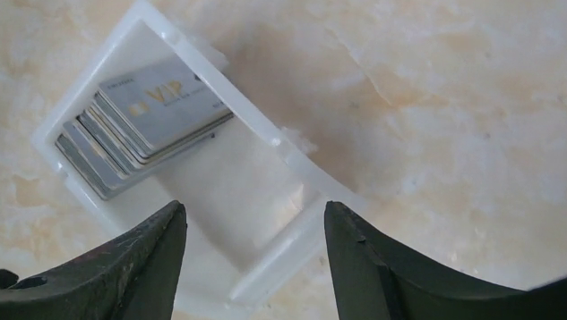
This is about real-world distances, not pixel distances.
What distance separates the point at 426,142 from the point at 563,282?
0.768 ft

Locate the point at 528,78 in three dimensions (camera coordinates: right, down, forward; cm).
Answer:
(15.4, -5.1, 24.7)

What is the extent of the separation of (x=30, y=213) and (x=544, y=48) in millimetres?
417

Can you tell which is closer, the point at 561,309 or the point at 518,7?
the point at 561,309

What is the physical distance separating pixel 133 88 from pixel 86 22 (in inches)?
4.95

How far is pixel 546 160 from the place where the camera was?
0.247 meters

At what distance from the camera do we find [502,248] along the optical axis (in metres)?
0.255

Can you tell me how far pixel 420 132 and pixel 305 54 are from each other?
0.096 metres

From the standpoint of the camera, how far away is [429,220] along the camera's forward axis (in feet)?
0.867

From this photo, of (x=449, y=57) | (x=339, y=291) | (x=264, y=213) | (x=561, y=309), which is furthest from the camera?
(x=264, y=213)

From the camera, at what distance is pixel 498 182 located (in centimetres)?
25.4

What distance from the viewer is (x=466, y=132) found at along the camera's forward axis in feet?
0.842

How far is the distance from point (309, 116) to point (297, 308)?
0.142 meters

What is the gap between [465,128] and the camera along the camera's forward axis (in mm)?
257

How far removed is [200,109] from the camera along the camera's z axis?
256mm

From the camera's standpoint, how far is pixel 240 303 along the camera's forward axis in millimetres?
251

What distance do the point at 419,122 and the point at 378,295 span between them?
19.9cm

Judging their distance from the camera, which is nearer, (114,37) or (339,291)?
(339,291)

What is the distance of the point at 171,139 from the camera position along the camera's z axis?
0.237 m

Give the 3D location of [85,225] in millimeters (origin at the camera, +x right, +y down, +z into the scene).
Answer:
(-170, 56, 324)

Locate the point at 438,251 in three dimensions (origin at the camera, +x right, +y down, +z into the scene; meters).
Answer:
(0.104, 0.062, 0.264)

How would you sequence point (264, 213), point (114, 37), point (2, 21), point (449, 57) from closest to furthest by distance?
point (114, 37), point (449, 57), point (264, 213), point (2, 21)

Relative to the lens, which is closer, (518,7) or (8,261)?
(518,7)
